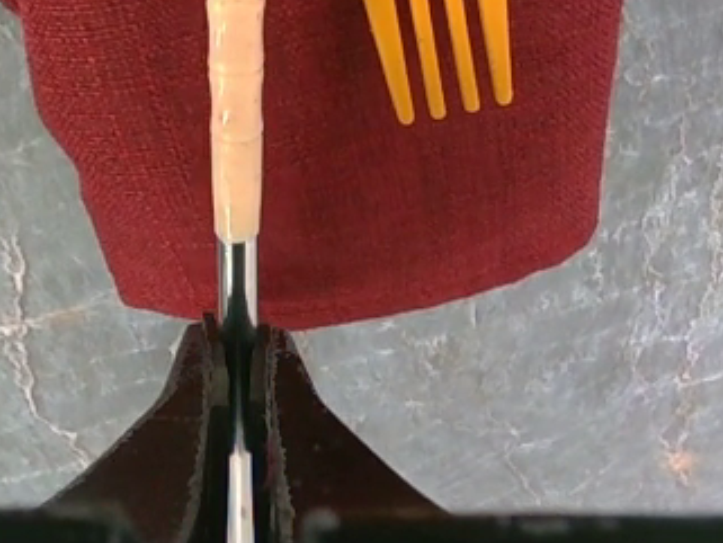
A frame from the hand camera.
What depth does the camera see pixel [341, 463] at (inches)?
3.5 inches
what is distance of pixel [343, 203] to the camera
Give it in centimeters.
14.9 centimeters
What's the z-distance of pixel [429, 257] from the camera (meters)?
0.161 meters
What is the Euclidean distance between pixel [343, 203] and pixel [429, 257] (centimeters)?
2.1 centimeters
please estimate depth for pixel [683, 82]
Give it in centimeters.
20.4 centimeters
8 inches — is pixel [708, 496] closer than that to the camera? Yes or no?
no
